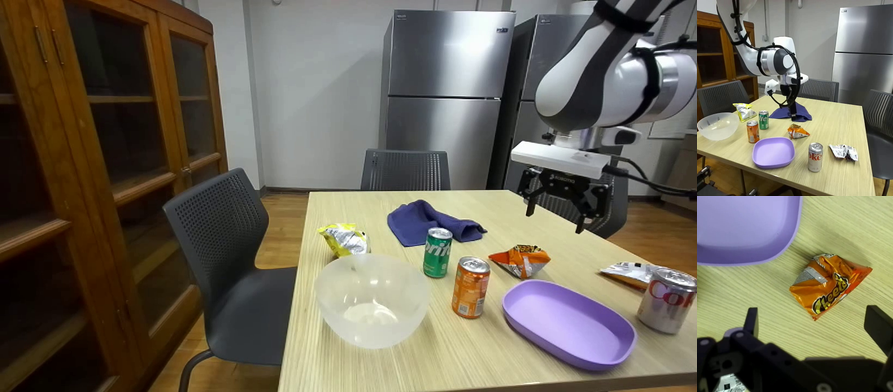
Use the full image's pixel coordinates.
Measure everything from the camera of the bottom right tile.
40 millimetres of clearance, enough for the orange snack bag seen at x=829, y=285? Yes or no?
no
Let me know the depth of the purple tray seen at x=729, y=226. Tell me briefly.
The camera sees the purple tray seen at x=729, y=226 at a depth of 270 millimetres.
